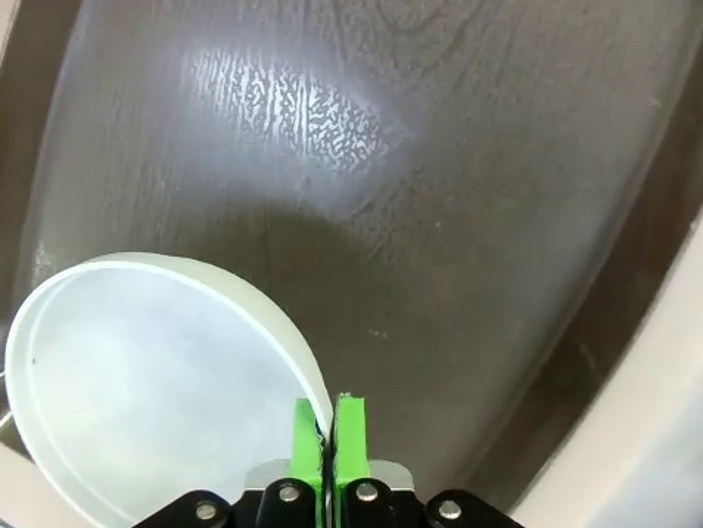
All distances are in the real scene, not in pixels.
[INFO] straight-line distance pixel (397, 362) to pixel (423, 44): 132 millimeters
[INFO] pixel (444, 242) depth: 213 millimeters
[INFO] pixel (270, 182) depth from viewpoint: 211 millimeters
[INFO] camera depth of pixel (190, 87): 201 millimeters
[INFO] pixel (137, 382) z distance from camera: 163 millimeters
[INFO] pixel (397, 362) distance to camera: 231 millimeters
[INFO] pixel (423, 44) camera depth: 190 millimeters
